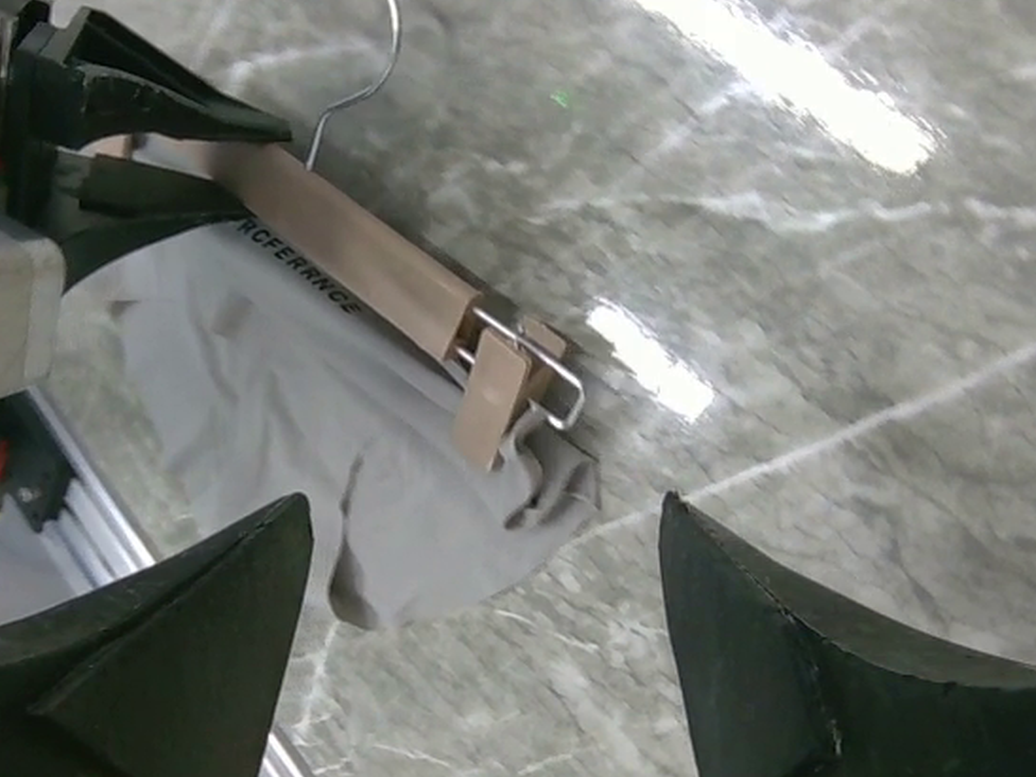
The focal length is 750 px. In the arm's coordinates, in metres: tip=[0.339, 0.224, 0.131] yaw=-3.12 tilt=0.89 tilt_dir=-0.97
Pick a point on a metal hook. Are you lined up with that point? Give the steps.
Metal hook: pixel (394, 55)
Spot straight below the gripper: (695, 429)
Error right in the image ≈ -0.126 m
Error up in the image ≈ 0.137 m
Image right, in the arm's axes = (cos(yaw), sin(yaw)) = (cos(-3.12), sin(-3.12)) = (-1.000, -0.022)
Image up, in the arm's axes = (-sin(yaw), cos(yaw)) = (0.022, -1.000)
Move = error right × image right + error up × image up = -0.126 × (-1.000, -0.022) + 0.137 × (0.022, -1.000) = (0.129, -0.134) m
New position = tip + move = (0.339, 0.224) + (0.129, -0.134) = (0.468, 0.090) m
Length of the move = √(0.129² + (-0.134)²) = 0.186 m
Lined up (within 0.02 m)? 0.186 ≥ 0.02, so no
